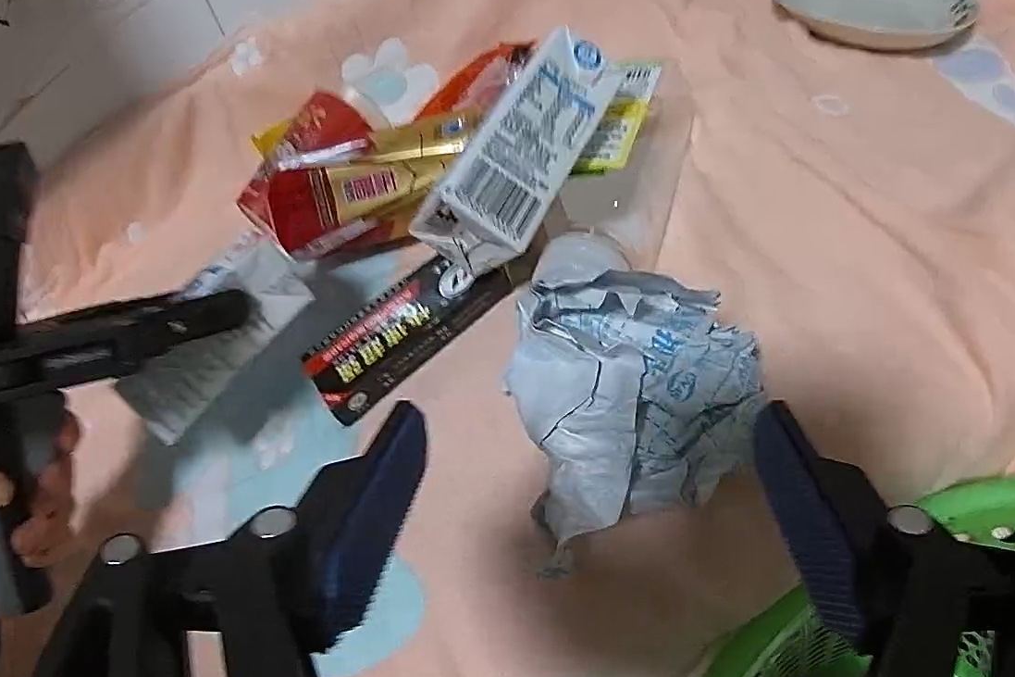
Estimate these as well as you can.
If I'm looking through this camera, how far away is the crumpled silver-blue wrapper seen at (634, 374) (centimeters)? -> 16.7cm.
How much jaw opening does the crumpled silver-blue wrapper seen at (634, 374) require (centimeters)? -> 7.6cm.
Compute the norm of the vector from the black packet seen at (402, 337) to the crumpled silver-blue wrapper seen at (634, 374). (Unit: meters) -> 0.136m.
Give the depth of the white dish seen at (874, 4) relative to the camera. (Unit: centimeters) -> 42.7cm.
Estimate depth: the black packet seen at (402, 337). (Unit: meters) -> 0.258m.
